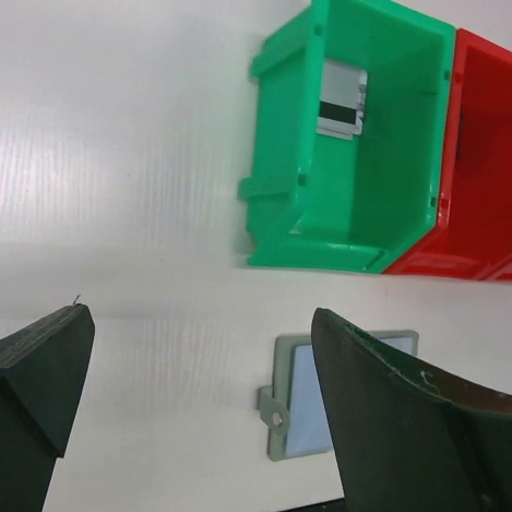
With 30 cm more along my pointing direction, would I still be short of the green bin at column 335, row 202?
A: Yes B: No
B
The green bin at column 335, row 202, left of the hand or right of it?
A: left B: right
B
